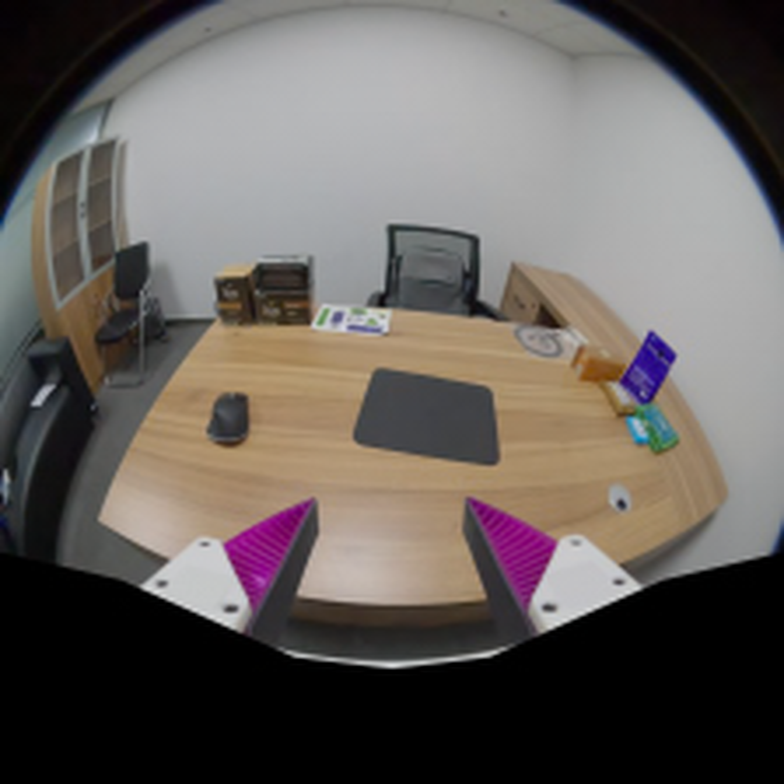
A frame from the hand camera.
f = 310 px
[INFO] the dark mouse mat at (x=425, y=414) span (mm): 258
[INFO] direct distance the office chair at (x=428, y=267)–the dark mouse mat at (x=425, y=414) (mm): 803
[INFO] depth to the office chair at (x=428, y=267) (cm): 115.5
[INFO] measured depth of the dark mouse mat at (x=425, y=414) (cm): 56.4
